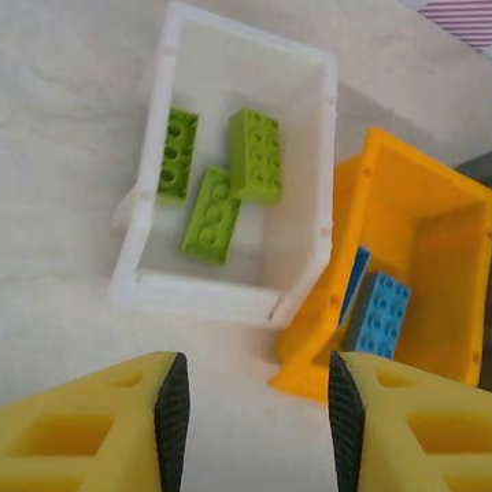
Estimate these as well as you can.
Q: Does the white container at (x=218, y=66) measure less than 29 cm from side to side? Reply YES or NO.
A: YES
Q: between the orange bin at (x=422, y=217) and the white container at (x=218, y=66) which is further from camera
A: The orange bin is further away.
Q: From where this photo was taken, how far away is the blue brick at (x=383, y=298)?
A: 39.5 cm from the camera.
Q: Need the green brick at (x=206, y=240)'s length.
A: Maybe 6.4 cm.
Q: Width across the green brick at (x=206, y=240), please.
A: Close to 3.1 cm.
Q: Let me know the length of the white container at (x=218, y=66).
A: close to 18.3 cm
